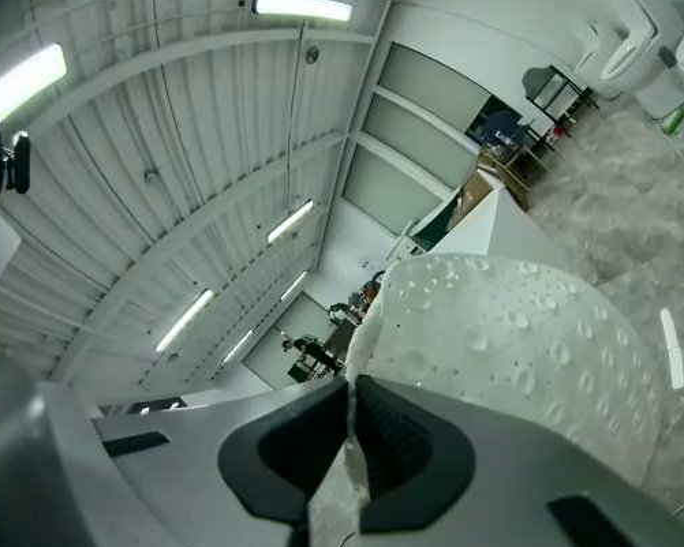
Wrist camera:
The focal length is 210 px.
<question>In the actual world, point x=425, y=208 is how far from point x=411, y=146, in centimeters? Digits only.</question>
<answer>123.3</answer>
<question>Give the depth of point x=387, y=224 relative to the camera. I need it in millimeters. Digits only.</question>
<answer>4774</answer>
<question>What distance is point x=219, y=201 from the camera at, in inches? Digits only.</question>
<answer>90.7</answer>
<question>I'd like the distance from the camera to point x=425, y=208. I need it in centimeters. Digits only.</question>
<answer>386.9</answer>
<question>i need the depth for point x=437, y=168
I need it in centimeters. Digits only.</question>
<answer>322.3</answer>
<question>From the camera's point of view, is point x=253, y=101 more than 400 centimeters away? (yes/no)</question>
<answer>no</answer>
